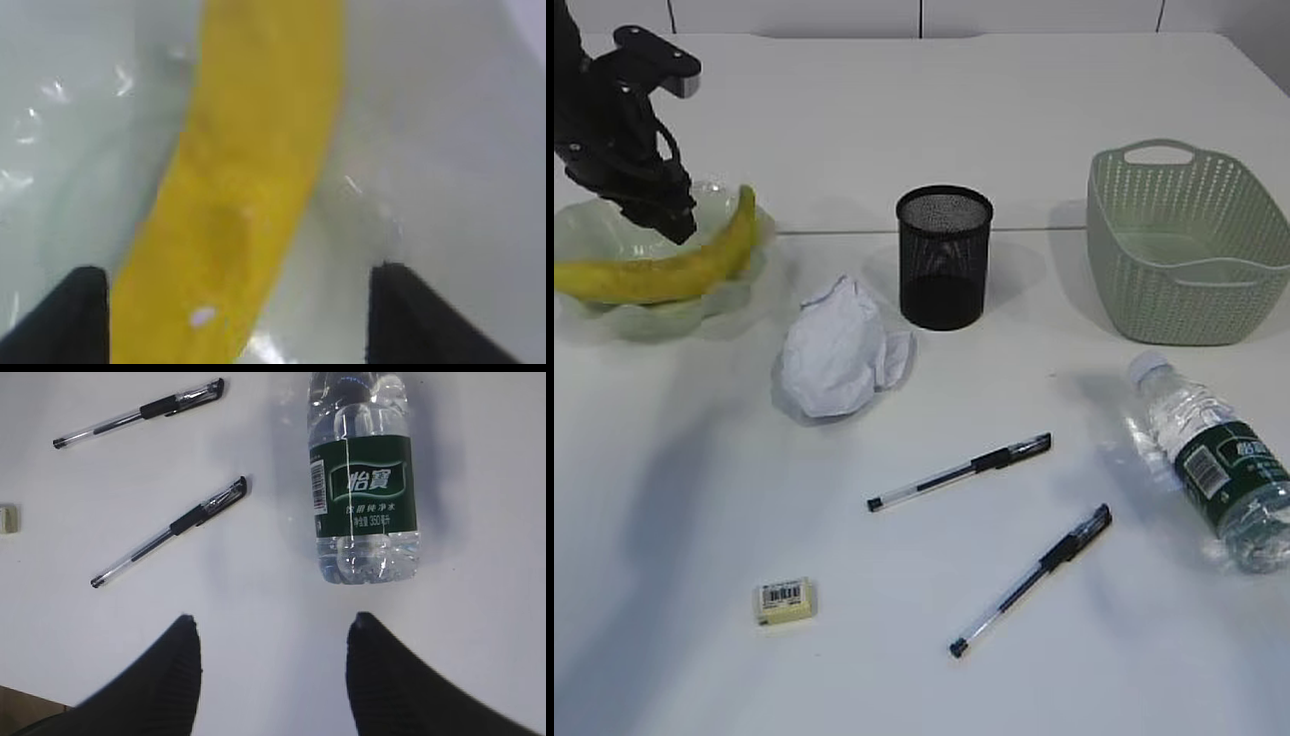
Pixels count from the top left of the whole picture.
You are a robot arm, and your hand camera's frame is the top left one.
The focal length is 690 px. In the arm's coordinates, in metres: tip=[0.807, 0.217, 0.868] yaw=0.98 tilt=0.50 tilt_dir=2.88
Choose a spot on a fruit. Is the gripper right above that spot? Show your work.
Fruit: pixel (246, 183)
Spot straight below the gripper: (276, 276)
Error right in the image ≈ -0.005 m
Error up in the image ≈ 0.024 m
Image right, in the arm's axes = (cos(yaw), sin(yaw)) = (cos(0.98), sin(0.98)) = (0.557, 0.830)
Image up, in the arm's axes = (-sin(yaw), cos(yaw)) = (-0.830, 0.557)
Move = error right × image right + error up × image up = -0.005 × (0.557, 0.830) + 0.024 × (-0.830, 0.557) = (-0.023, 0.009) m
Target = tip + move = (0.807, 0.217) + (-0.023, 0.009) = (0.784, 0.226) m
Distance to move = √((-0.023)² + 0.009²) = 0.025 m
Lined up (within 0.02 m)? 0.025 ≥ 0.02, so no
